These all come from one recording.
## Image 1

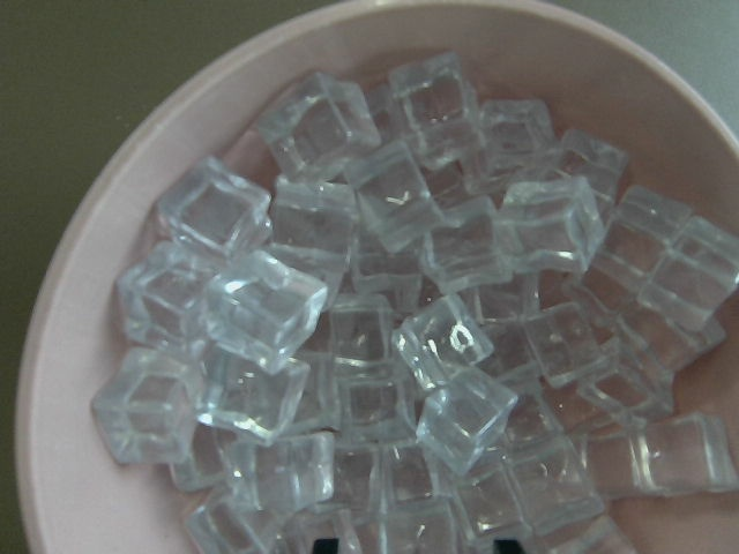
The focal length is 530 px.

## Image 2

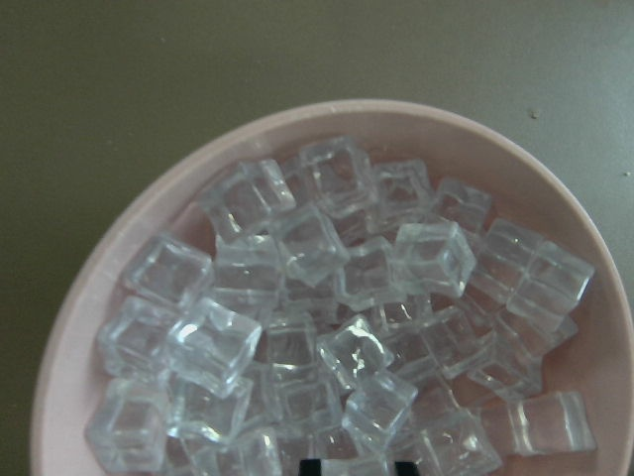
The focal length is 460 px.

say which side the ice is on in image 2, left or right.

left

